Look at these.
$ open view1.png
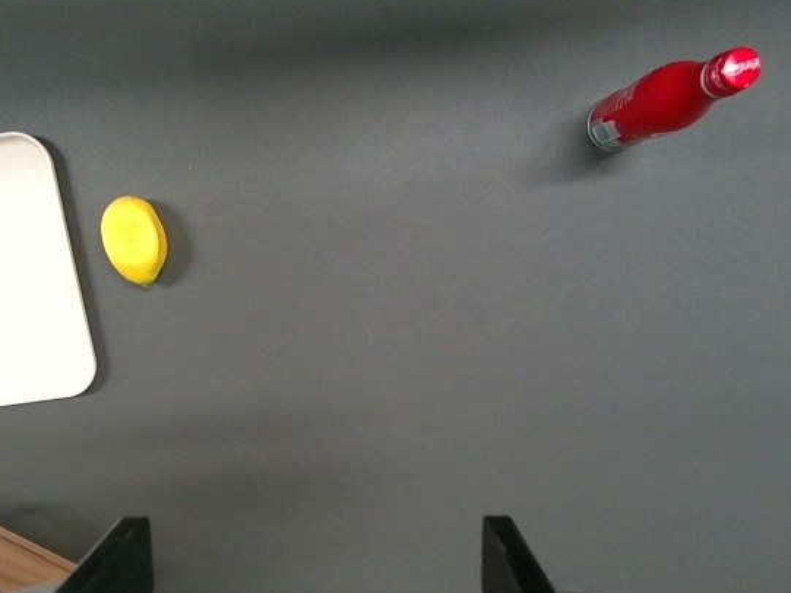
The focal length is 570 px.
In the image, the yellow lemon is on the left.
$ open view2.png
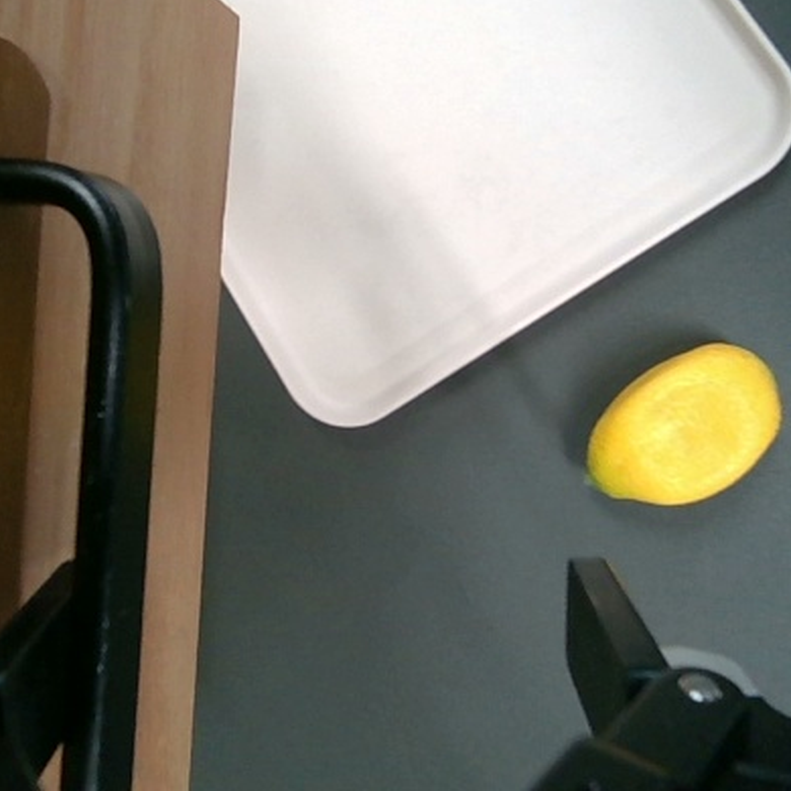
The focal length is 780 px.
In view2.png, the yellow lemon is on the right.
